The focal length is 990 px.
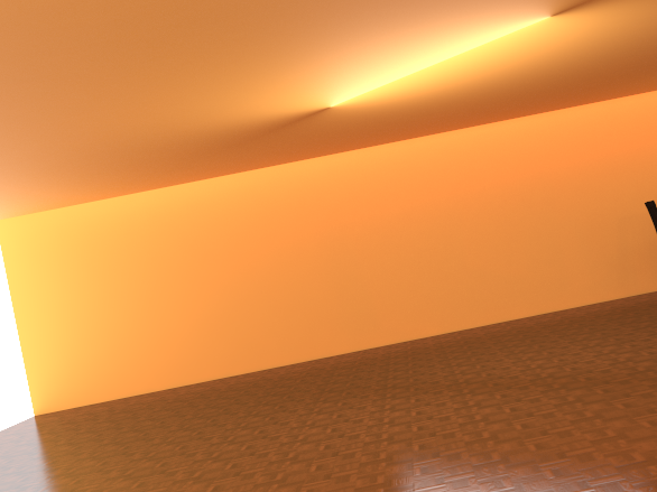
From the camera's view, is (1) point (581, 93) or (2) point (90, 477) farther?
(1) point (581, 93)

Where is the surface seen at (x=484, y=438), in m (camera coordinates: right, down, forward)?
(0.61, 0.76, 3.86)

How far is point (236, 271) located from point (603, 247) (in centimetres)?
328

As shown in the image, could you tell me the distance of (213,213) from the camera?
895cm

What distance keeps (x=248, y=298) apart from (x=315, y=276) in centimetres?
63

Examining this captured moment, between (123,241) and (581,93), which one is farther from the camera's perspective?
(123,241)

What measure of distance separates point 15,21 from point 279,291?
586 cm

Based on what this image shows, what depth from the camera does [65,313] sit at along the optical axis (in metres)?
9.05

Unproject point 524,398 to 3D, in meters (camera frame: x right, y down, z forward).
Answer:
(0.91, 0.71, 4.58)

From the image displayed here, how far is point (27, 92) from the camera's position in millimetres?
4165

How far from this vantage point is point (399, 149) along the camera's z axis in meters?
8.83

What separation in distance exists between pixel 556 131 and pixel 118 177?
3836 mm

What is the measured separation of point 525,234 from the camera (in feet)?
28.7

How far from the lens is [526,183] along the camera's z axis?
28.7 ft

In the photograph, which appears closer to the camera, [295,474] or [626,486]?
[626,486]

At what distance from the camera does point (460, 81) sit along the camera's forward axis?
5.87 m

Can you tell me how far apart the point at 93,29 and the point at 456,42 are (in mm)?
1912

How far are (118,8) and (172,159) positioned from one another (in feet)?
12.3

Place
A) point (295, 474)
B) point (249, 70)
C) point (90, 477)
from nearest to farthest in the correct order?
point (295, 474), point (249, 70), point (90, 477)

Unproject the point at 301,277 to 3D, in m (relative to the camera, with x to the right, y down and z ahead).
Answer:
(-0.24, 0.28, 8.89)

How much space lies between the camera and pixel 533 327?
7714mm

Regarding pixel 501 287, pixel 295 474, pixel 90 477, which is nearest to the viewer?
pixel 295 474

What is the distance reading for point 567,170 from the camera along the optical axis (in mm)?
8726
